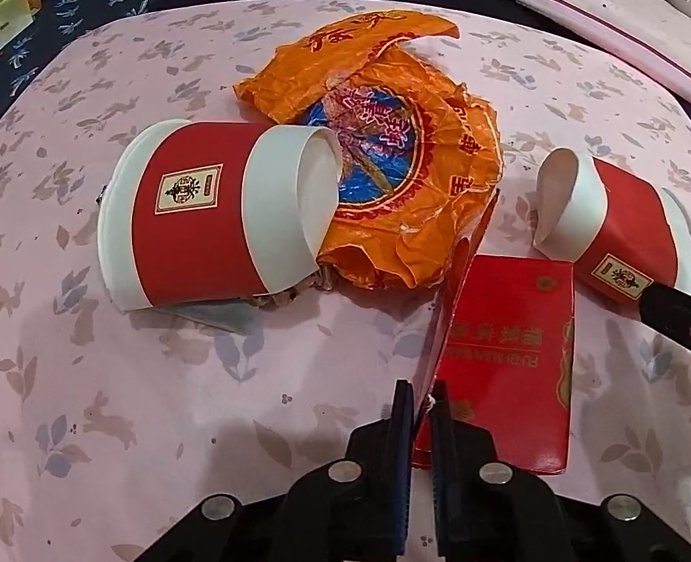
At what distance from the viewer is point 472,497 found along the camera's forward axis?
0.07 metres

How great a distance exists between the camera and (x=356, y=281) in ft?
0.51

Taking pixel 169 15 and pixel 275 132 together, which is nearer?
pixel 275 132

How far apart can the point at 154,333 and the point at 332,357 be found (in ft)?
0.26

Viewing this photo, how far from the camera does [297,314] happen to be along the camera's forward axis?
16.9cm

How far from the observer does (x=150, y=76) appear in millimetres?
268

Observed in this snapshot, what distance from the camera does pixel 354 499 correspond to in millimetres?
74

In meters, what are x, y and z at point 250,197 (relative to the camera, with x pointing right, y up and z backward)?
(-0.029, 0.025, -0.120)

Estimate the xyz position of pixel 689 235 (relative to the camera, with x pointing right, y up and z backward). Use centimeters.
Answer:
(17.3, 2.5, -15.6)

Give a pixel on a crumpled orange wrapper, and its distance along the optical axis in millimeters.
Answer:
(392,170), 179 millimeters

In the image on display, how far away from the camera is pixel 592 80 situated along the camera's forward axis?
0.938ft

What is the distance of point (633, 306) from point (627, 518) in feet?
0.46

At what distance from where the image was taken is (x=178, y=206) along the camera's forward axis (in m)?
0.13

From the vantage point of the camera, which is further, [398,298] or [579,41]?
[579,41]

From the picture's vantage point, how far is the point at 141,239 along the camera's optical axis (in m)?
0.13

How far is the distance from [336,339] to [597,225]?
11.8 cm

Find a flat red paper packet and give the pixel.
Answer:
(513, 357)

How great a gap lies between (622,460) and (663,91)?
0.40 metres

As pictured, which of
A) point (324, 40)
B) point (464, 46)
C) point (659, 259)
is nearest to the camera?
point (659, 259)
